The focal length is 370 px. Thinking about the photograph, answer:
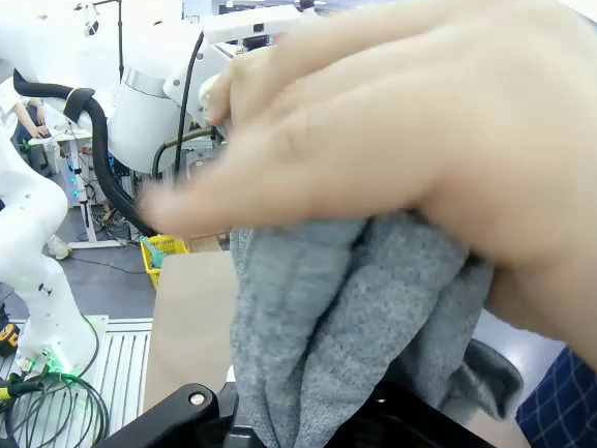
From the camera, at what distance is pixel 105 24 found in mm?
1923

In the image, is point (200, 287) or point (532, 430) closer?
point (532, 430)

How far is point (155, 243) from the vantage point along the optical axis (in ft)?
6.965

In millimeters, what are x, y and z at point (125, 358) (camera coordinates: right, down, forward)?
(-391, 302, 750)

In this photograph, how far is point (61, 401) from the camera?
607 millimetres

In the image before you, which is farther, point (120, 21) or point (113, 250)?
point (113, 250)

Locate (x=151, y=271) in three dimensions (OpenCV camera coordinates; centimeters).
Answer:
(-81.2, 26.0, 195.7)

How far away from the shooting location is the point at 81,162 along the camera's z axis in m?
2.122

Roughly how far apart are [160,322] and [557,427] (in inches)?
28.41

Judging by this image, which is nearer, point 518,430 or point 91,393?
point 518,430

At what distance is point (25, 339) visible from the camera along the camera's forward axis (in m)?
0.636

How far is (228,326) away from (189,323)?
0.075 m

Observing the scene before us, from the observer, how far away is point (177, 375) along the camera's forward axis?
570 mm

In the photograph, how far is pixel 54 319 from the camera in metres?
0.624

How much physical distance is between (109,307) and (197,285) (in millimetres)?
1390

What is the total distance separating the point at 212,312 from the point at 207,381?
16.8cm

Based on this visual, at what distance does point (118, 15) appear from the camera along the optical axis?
6.263 feet

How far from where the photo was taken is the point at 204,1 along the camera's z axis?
15.289 feet

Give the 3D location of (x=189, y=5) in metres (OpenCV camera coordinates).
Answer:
(-1.567, -3.178, 4.657)

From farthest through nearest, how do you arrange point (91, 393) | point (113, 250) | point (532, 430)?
point (113, 250) > point (91, 393) > point (532, 430)

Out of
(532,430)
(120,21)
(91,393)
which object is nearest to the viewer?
(532,430)

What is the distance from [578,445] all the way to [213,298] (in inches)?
28.27

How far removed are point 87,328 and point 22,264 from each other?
0.282m
